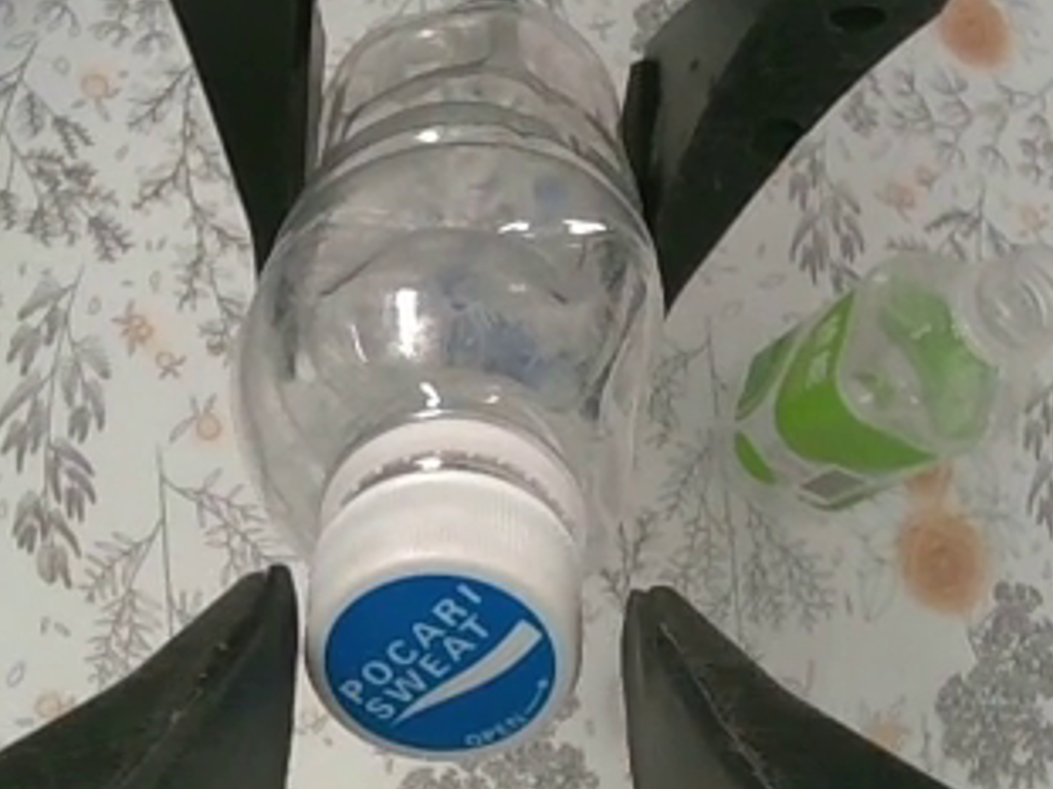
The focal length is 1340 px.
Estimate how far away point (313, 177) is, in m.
0.205
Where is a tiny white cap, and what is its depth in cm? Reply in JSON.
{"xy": [448, 567], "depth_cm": 13.0}
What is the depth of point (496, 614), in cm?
13.3
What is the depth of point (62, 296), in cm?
46.3
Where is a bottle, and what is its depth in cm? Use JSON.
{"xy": [455, 313], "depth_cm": 16.8}
